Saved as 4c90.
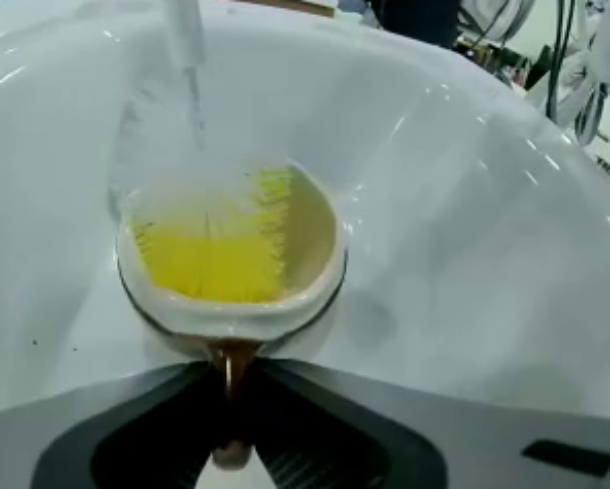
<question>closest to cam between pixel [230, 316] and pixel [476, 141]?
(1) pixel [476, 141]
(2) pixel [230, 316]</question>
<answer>(2) pixel [230, 316]</answer>
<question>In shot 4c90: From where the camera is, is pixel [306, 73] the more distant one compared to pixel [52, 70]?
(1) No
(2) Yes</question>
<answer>(2) Yes</answer>
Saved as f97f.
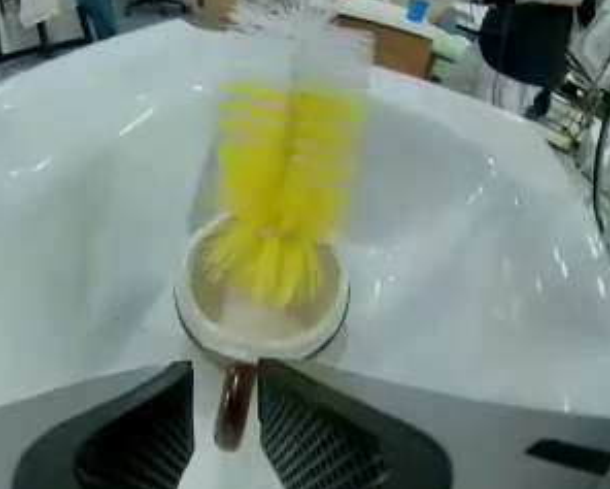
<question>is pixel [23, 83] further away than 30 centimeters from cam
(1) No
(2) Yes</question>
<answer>(1) No</answer>
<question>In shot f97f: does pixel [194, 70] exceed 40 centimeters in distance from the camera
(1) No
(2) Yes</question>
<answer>(1) No</answer>
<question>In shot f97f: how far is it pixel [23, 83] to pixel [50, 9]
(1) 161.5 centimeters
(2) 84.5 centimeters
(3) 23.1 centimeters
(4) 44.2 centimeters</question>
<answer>(1) 161.5 centimeters</answer>
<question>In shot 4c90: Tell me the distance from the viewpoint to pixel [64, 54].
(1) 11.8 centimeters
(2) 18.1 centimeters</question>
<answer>(1) 11.8 centimeters</answer>
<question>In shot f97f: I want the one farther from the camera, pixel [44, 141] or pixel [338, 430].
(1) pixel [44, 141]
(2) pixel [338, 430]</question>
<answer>(1) pixel [44, 141]</answer>
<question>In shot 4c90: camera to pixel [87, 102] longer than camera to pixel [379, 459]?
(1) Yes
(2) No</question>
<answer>(1) Yes</answer>
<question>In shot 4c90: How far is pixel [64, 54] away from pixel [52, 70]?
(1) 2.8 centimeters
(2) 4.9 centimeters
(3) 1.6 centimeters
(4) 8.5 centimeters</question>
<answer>(3) 1.6 centimeters</answer>
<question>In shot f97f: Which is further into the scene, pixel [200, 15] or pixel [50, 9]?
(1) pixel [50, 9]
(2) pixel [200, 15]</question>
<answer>(2) pixel [200, 15]</answer>
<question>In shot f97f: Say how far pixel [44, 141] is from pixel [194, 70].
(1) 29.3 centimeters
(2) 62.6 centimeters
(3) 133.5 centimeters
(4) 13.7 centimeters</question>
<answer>(4) 13.7 centimeters</answer>
